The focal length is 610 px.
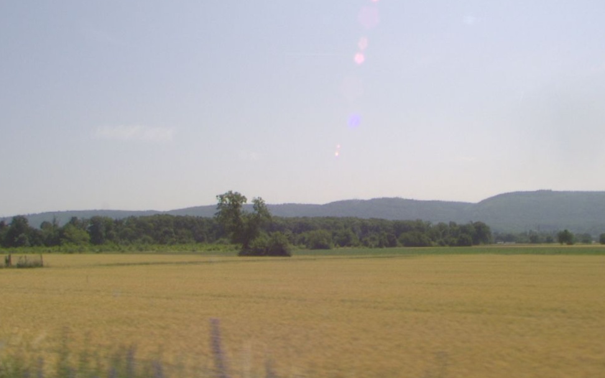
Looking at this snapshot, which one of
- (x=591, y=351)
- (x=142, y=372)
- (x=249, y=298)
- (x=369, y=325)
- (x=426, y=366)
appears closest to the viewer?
(x=142, y=372)

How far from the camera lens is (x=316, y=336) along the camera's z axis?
13871 millimetres

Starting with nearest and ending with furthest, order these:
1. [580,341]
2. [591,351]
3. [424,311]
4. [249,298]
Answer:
[591,351], [580,341], [424,311], [249,298]

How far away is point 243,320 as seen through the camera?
674 inches

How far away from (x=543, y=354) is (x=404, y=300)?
11.4 m

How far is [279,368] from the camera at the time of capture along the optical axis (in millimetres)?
9895

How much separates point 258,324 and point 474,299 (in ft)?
32.2

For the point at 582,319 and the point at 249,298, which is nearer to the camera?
the point at 582,319

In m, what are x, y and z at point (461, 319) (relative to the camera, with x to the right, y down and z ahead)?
(4.44, 3.52, 16.76)

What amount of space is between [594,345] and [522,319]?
3.75 m

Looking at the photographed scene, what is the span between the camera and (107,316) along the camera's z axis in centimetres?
1775

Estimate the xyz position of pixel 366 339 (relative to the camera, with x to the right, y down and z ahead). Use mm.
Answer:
(1411, 3188, 13166)

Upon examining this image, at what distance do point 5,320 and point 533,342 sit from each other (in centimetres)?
1428

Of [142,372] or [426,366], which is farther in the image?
[426,366]

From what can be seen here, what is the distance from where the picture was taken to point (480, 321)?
53.0 feet

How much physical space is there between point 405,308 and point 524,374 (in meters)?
10.2

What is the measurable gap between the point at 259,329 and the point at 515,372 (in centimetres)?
682

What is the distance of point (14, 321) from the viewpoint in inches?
660

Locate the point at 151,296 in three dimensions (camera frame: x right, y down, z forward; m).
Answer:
(-6.42, 4.40, 25.64)

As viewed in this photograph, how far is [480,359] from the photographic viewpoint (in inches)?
426

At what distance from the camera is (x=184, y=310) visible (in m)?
19.9

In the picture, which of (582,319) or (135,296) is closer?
(582,319)

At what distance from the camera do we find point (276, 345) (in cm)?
1279
